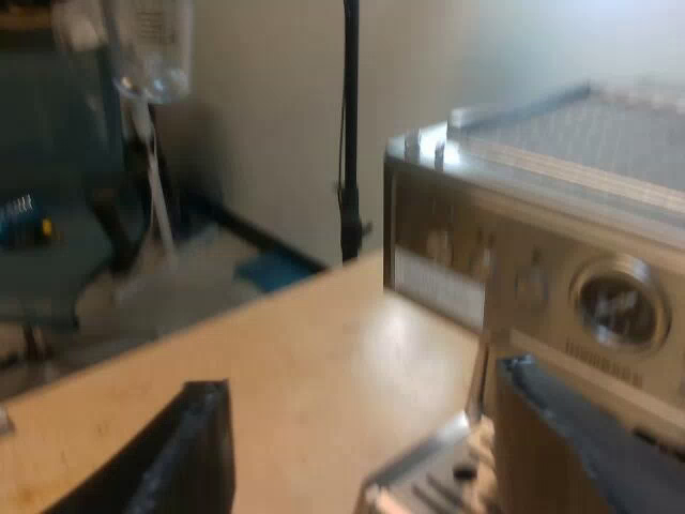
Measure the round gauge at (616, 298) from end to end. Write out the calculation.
Physical size ≈ 4.3 cm
Edges: (598, 261), (642, 350)
Apparent size = √((642 − 598)² + (350 − 261)²) = 99 px
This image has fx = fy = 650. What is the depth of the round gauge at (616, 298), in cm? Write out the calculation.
Depth = focal length × physical size ÷ apparent size = 650 × 4.3 ÷ 99 = 28.2 cm
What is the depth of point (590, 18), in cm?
117.6
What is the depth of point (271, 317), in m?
0.799
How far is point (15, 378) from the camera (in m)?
1.778
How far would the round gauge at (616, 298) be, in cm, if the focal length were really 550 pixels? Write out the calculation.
Depth = focal length × physical size ÷ apparent size = 550 × 4.3 ÷ 99 = 23.9 cm
